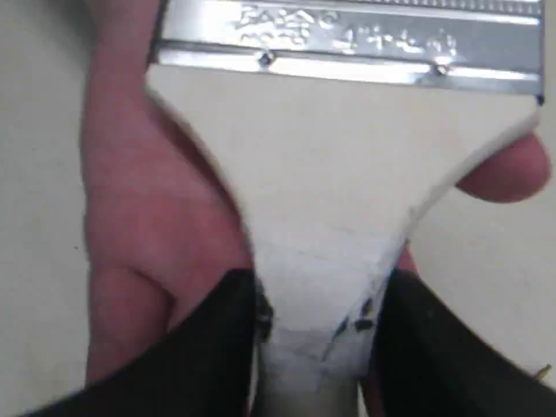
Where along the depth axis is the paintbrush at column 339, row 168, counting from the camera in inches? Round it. 4 inches
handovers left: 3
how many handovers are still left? 3 handovers
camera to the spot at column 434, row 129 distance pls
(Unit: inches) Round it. 4 inches
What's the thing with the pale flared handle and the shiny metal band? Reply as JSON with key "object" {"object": "paintbrush"}
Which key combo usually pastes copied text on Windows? Ctrl+V
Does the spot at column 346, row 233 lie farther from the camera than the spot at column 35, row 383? no
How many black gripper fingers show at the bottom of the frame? two gripper fingers
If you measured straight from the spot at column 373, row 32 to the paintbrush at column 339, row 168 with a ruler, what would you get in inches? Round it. 1 inch
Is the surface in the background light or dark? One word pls Light
